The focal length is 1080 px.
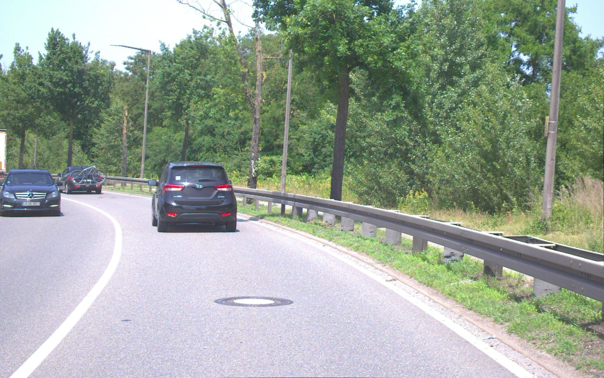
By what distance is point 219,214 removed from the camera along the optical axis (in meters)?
23.2

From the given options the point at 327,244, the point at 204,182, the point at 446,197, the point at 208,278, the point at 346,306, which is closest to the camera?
the point at 346,306

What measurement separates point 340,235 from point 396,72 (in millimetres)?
5850

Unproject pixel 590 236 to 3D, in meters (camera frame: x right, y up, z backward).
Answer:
(5.06, -0.89, -18.77)

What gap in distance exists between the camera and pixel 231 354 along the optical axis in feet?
28.4

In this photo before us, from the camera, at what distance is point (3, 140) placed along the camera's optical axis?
77160mm

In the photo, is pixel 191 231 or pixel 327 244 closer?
pixel 327 244

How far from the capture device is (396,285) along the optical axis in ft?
44.6

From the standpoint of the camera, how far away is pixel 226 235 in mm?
22436

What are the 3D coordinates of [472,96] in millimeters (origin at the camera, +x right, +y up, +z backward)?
(5934, 3008, -36973)

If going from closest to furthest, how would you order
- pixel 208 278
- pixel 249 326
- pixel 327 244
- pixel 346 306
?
1. pixel 249 326
2. pixel 346 306
3. pixel 208 278
4. pixel 327 244

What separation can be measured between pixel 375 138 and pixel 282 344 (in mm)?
30428

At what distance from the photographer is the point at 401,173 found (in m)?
37.0

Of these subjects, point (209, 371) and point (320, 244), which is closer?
point (209, 371)

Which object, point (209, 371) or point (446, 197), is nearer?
point (209, 371)

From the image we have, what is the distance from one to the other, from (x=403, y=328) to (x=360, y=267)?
5.72m

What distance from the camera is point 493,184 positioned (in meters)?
32.3

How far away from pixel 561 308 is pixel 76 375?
15.8ft

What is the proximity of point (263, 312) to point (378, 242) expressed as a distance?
7.95 meters

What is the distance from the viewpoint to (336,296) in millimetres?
12386

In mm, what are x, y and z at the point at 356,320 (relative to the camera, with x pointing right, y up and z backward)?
(551, -1303, -10491)

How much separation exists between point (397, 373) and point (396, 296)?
173 inches

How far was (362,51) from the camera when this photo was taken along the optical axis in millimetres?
25583
